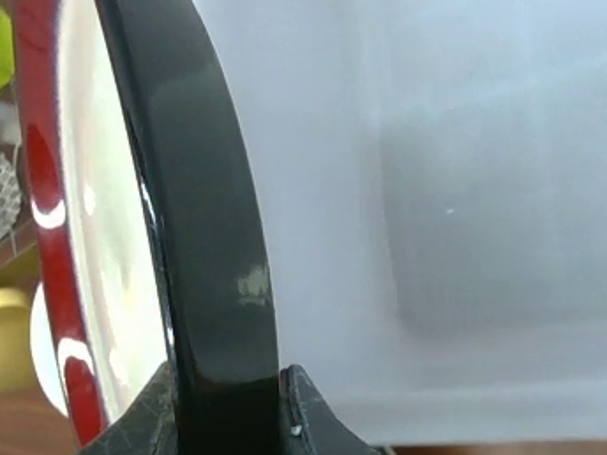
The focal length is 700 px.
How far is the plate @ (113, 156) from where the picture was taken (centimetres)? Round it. Approximately 21 centimetres
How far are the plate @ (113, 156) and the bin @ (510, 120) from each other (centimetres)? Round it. Approximately 21 centimetres
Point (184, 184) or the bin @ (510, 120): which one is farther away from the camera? The bin @ (510, 120)
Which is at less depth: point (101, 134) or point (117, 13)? Point (117, 13)
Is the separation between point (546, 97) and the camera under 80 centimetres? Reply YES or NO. YES
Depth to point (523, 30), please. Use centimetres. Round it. Approximately 35 centimetres
